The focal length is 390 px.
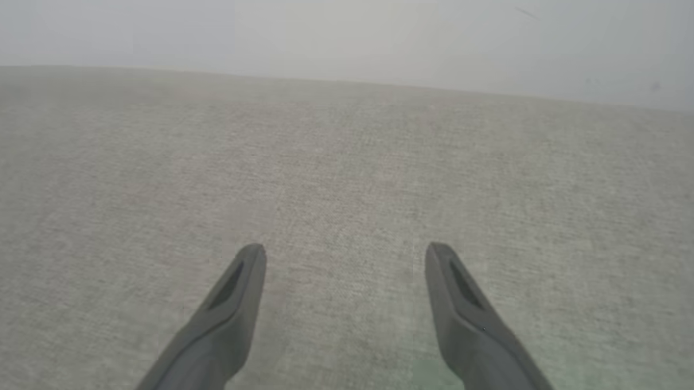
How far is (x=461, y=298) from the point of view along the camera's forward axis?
8.6 centimetres

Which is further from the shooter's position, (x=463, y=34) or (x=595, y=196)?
(x=463, y=34)

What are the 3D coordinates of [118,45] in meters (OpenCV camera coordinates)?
(-0.303, -0.199, 0.504)

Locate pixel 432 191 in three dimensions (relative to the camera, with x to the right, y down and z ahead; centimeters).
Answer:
(3.9, -0.2, 18.3)

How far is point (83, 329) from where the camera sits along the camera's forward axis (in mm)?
137

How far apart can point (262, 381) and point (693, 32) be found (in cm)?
48.6

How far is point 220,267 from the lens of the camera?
0.155 meters

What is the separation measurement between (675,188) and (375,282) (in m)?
0.145

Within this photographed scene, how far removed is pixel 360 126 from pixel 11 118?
26.2 cm

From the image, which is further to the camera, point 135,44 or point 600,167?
point 135,44

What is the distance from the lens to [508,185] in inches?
7.16

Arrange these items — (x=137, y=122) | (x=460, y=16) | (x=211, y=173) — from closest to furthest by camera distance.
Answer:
(x=211, y=173) < (x=137, y=122) < (x=460, y=16)

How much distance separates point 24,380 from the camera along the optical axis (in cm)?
12.4

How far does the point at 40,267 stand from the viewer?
0.522 ft

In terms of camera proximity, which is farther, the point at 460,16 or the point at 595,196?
the point at 460,16

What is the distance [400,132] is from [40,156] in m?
0.216

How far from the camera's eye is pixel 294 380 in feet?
0.397

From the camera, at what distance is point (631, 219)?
0.528 feet

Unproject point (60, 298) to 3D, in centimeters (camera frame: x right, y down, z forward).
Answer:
(-11.1, 4.0, 14.7)

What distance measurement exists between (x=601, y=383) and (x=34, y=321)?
0.621ft

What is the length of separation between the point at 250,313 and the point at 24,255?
14.2 cm

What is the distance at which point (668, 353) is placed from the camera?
0.117m

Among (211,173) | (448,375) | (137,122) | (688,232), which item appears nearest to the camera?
(448,375)
